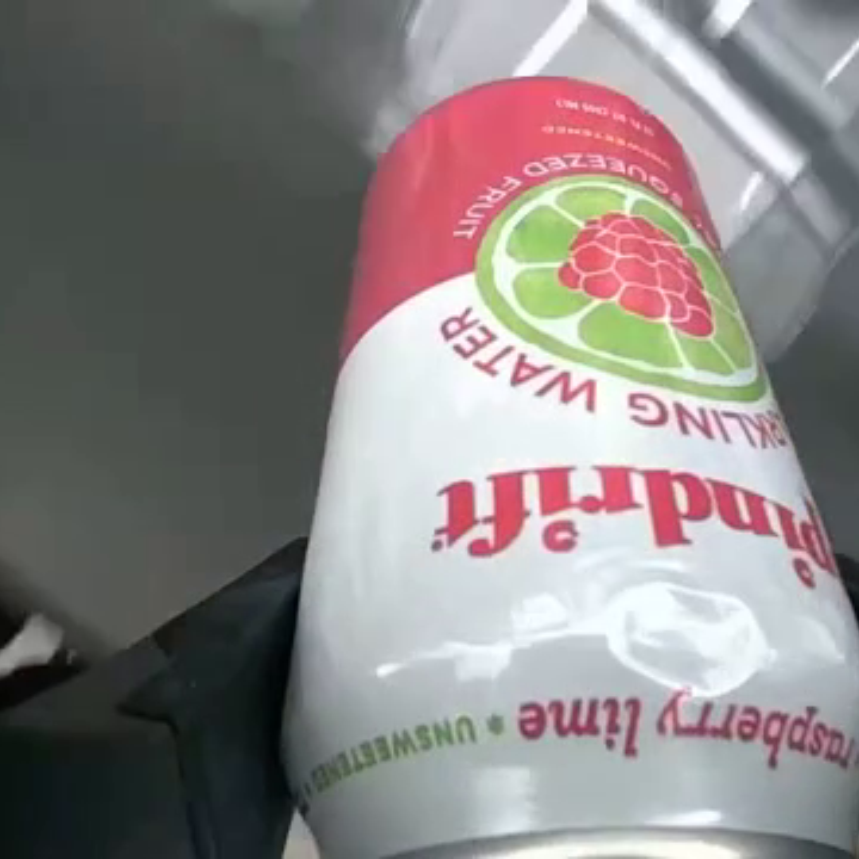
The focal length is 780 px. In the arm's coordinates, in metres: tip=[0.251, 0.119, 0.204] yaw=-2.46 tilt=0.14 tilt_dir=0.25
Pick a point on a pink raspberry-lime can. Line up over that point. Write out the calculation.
Pink raspberry-lime can: pixel (581, 504)
Spot straight below the gripper: (568, 566)
Offset right in the picture ≈ 0.002 m
Offset up in the picture ≈ 0.023 m
Picture right, in the arm's axes = (cos(yaw), sin(yaw)) = (cos(-2.46), sin(-2.46)) = (-0.777, -0.630)
Picture up, in the arm's axes = (-sin(yaw), cos(yaw)) = (0.630, -0.777)
Move = offset right × picture right + offset up × picture up = 0.002 × (-0.777, -0.630) + 0.023 × (0.630, -0.777) = (0.013, -0.019) m
Target = tip + move = (0.251, 0.119) + (0.013, -0.019) = (0.264, 0.100) m
Length of the move = √(0.013² + (-0.019)²) = 0.023 m
Already lined up (within 0.02 m)? 0.023 ≥ 0.02, so no
